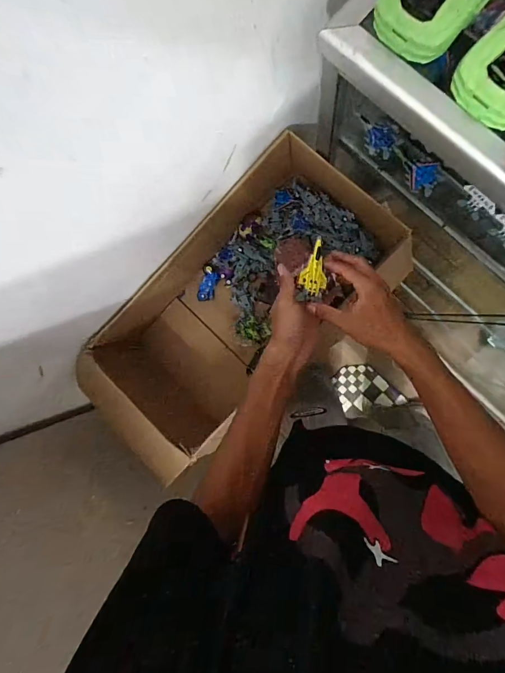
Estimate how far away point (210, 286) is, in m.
0.765
